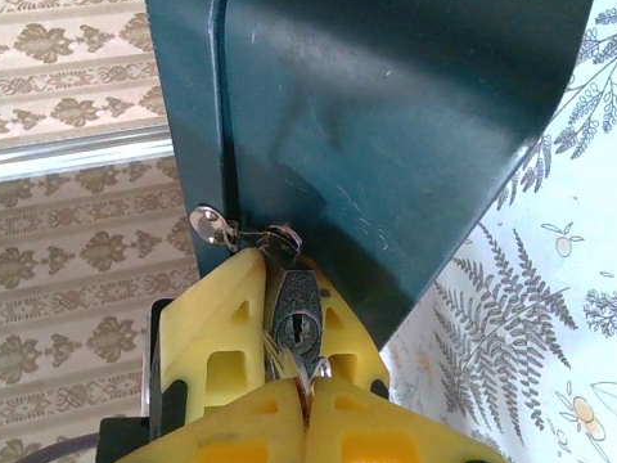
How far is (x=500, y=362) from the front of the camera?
0.258 m

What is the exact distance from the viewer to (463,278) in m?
0.280

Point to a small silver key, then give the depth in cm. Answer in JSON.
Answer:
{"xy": [296, 309], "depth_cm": 12.1}

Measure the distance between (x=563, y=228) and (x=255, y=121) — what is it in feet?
0.467

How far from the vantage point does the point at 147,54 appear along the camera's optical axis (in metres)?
0.714

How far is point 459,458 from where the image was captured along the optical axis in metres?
0.065

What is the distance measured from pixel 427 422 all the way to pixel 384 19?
61 mm

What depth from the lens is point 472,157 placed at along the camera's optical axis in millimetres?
77

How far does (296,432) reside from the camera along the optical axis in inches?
2.85

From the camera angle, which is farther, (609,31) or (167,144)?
(167,144)

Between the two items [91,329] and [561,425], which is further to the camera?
[91,329]

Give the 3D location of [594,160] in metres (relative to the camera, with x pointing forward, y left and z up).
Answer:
(0.174, -0.099, 0.025)

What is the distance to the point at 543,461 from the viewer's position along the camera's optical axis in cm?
23.8

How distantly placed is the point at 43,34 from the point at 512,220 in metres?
0.652

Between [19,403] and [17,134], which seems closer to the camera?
[19,403]

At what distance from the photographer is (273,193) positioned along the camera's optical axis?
0.416ft

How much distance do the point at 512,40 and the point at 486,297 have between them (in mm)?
208

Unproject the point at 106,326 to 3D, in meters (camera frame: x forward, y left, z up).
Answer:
(0.742, 0.301, -0.140)
